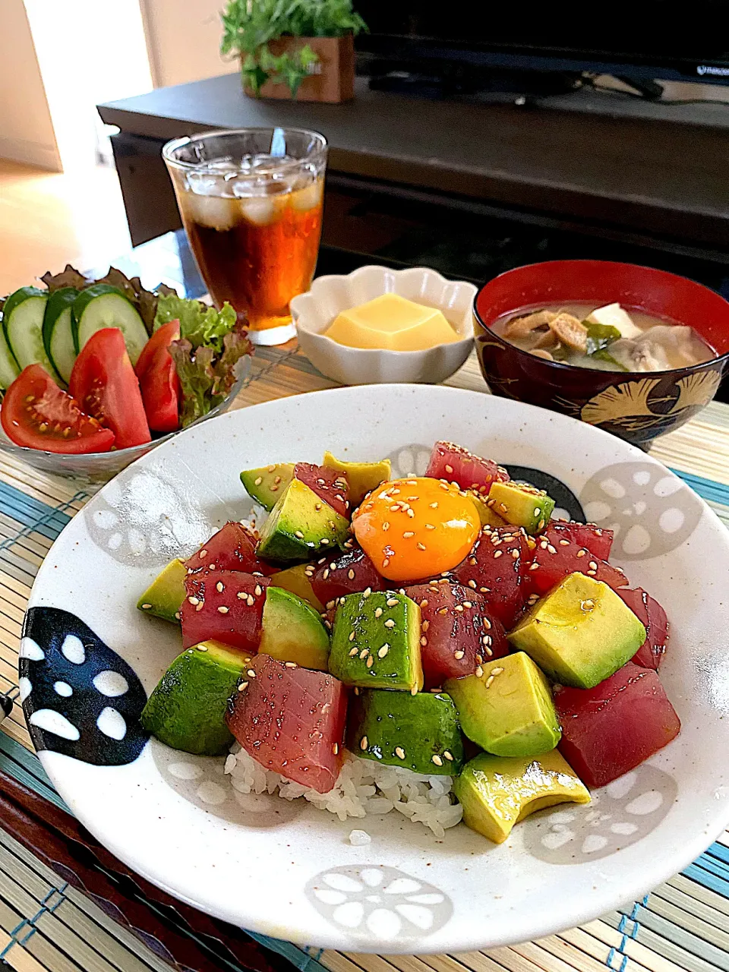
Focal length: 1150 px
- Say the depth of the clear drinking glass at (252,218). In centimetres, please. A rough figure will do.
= 50
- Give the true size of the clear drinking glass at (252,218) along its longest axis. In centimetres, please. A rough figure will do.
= 10
